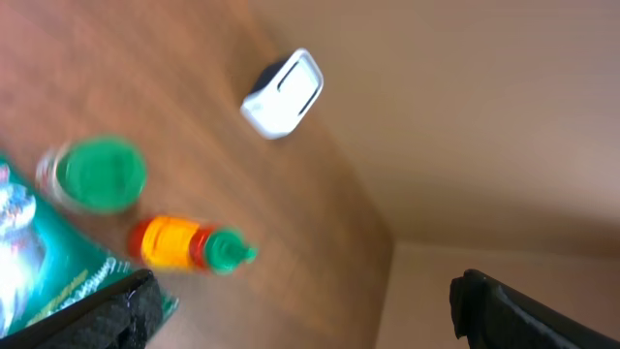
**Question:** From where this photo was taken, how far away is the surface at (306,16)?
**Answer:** Roughly 20.6 inches.

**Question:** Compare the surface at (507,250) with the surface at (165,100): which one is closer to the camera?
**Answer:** That's the surface at (165,100).

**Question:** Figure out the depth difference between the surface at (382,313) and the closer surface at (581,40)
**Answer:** The surface at (382,313) is 20.5 inches farther back.

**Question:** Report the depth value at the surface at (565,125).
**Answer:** Its depth is about 20.8 inches.

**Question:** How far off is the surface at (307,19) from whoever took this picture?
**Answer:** Estimated at 20.8 inches.

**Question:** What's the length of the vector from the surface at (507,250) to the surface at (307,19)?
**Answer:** I'd say 32.3 inches.

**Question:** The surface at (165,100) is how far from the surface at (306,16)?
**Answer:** Close to 10.7 inches.

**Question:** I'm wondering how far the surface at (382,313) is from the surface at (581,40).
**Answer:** I get 31.8 inches.

